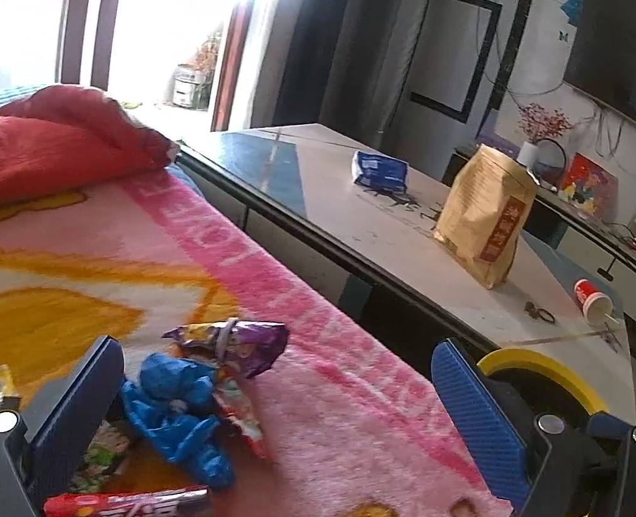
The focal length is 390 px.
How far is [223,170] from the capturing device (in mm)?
891

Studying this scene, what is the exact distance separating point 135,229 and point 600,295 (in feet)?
3.15

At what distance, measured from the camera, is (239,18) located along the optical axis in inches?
63.72

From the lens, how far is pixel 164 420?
0.627ft

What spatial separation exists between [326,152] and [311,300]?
0.91 metres

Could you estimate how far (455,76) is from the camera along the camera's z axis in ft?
6.83

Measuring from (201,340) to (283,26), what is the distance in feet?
5.61

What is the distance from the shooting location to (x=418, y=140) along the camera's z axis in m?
2.36

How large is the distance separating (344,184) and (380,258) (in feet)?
1.09

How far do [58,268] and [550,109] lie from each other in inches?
91.78

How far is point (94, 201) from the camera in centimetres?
37.9

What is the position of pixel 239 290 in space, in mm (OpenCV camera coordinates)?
(-69, 29, 336)

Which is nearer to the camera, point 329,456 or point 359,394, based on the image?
point 329,456

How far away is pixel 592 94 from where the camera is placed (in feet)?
5.12

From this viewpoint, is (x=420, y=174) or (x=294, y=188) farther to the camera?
(x=420, y=174)

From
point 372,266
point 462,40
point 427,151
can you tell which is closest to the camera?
point 372,266

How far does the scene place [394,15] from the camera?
180.5cm

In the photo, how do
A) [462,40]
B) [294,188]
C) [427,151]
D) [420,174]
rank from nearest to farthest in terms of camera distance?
[294,188], [420,174], [462,40], [427,151]

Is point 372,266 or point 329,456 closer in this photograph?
point 329,456

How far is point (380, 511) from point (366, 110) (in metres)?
2.19

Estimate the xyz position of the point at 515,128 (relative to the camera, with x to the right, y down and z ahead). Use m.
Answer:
(1.167, -0.730, 1.934)

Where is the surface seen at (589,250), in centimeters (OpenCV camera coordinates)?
(135.9, -1.6, 156.1)

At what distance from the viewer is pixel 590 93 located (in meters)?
1.57
